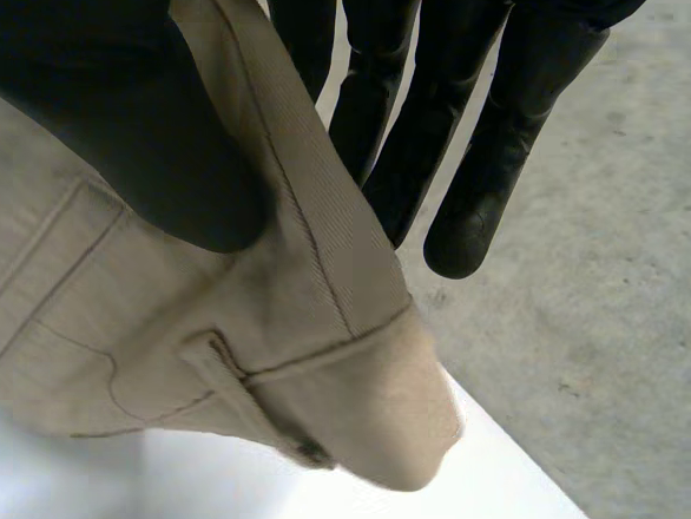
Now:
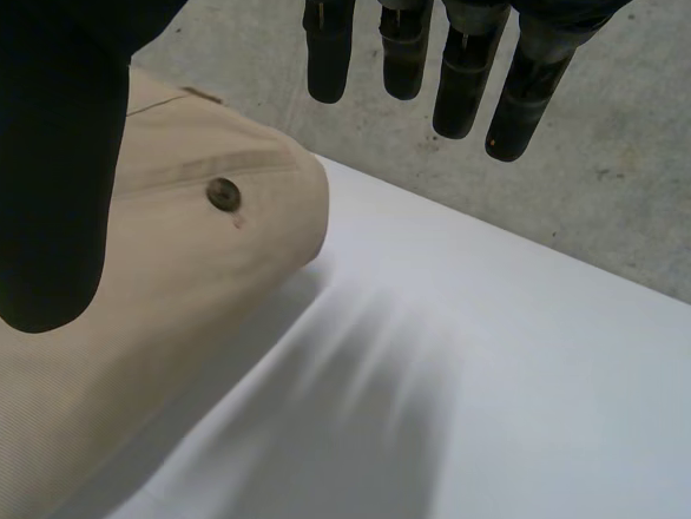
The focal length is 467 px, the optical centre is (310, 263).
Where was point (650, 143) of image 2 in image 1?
[608, 380]
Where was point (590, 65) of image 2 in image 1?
[583, 300]
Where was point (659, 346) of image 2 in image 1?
out of view
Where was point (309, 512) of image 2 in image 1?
out of view
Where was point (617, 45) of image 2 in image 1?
[608, 295]
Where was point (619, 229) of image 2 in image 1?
[561, 437]
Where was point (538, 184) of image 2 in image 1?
[510, 372]
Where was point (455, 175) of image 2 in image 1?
[448, 334]
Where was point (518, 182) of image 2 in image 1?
[495, 362]
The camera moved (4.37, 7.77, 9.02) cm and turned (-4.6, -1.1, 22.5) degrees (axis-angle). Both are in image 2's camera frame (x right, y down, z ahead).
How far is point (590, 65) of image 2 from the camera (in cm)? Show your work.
Same point in image 1: (583, 300)
Lens distortion: small
Corrected for the turn = (583, 300) rotated by (4.6, 1.1, -22.5) degrees = (583, 153)
Disparity in y = 153 - 65 = 88 px
Pixels from centre = 153 - 263 = -110 px
Depth = (focal length * move down - pixels from centre * move ahead) / disparity = (467 * 7.77 - (-110) * 9.02) / 88 = (3628.59 - (-992.2)) / 88 = 4620.79 / 88 = 52.5 cm
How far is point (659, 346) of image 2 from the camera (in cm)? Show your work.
Same point in image 1: out of view, so can't triangulate
Estimated depth ≈ 47.1 cm
